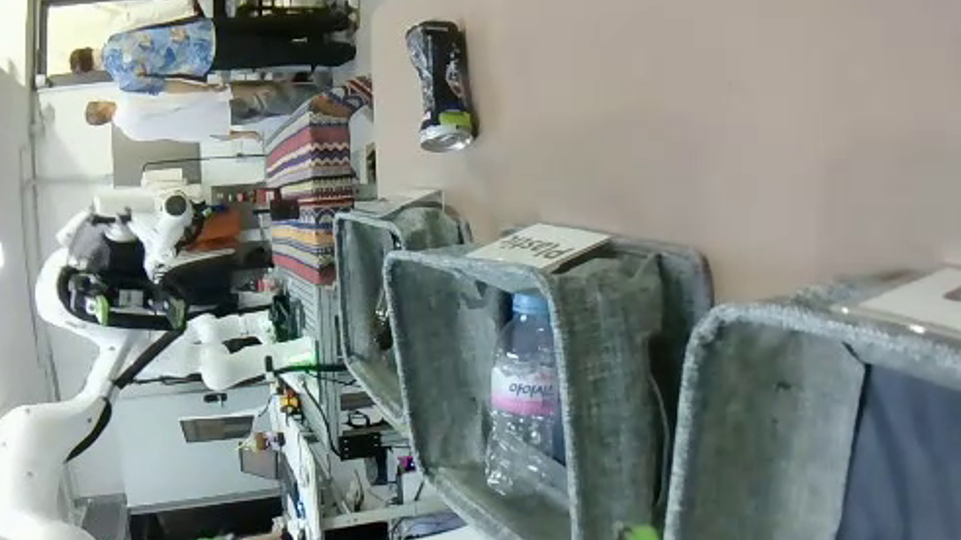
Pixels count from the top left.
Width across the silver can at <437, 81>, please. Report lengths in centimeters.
Approx. 4.8 cm
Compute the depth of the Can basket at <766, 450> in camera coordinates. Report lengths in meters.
Approx. 0.320 m
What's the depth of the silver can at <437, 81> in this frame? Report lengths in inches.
Approx. 26.4 in
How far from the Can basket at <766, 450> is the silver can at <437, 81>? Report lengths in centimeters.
Approx. 49.4 cm
